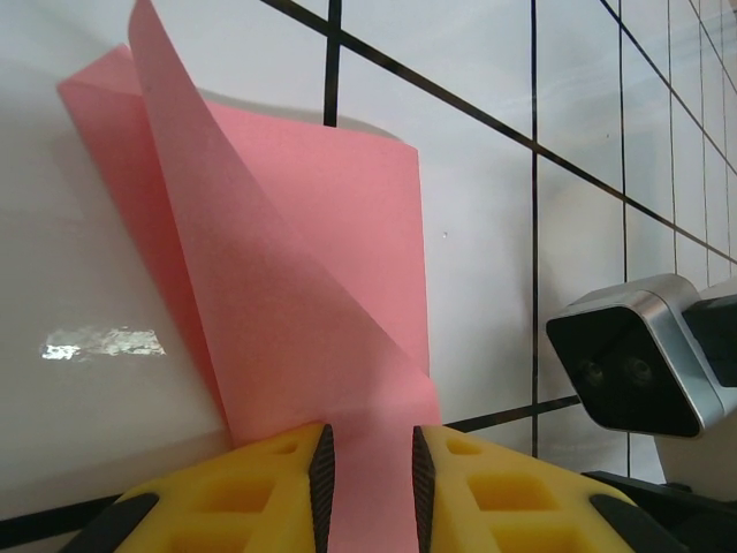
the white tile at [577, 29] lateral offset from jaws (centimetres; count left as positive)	-9.6
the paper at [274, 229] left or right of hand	left
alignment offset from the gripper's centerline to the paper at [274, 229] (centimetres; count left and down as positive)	(1.9, -4.2)
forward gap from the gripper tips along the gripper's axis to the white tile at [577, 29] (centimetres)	17.2
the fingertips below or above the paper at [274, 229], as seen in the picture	below
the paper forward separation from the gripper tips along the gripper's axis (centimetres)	1.4
